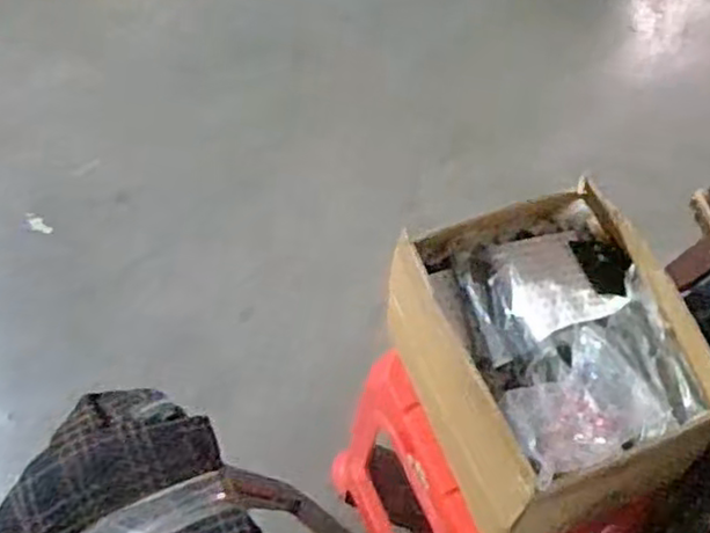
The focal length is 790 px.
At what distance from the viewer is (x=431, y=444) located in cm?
95.7

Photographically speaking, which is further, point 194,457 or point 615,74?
point 615,74

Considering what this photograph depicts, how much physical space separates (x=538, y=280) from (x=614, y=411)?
166 millimetres

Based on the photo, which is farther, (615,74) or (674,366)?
(615,74)

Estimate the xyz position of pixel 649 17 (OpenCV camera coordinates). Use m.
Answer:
(0.929, -0.782, 2.380)

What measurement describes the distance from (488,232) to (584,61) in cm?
181.7

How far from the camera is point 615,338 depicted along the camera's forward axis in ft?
2.709

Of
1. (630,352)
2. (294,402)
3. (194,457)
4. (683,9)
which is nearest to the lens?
(630,352)

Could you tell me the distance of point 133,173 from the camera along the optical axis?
6.836ft

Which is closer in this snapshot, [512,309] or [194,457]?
[512,309]

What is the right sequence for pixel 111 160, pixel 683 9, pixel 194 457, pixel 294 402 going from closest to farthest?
pixel 194 457
pixel 294 402
pixel 111 160
pixel 683 9

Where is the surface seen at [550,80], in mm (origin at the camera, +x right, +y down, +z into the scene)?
(643, -607, 2502)

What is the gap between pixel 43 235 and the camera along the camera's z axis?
189.2cm

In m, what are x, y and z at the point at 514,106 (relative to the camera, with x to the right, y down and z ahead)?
(0.522, -0.519, 2.491)

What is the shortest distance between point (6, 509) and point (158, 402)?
18.6 centimetres

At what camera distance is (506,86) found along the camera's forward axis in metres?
2.504

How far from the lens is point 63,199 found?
6.268ft

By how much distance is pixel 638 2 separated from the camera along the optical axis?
242.1cm

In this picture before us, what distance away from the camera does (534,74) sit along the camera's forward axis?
2502mm

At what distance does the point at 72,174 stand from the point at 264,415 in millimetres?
739

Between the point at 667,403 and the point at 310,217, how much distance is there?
1013 millimetres

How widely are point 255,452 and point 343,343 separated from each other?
29.7cm

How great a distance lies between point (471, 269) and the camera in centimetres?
88.7
